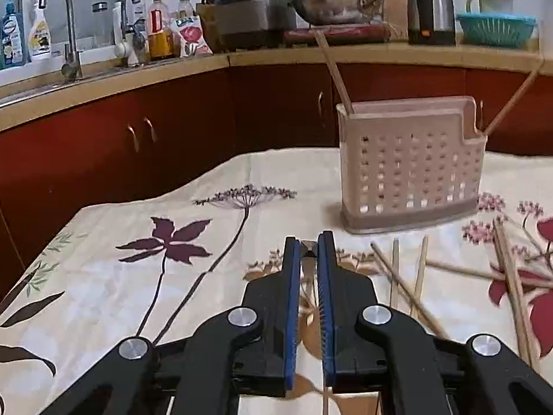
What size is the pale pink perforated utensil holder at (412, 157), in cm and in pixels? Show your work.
Real size ≈ 16.1 cm
Edges: (410, 99), (417, 227)
Size in the image = √((417 - 410)² + (227 - 99)²) = 128 px
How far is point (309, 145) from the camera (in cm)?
106.2
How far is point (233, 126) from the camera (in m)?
1.168
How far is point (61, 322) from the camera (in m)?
0.269
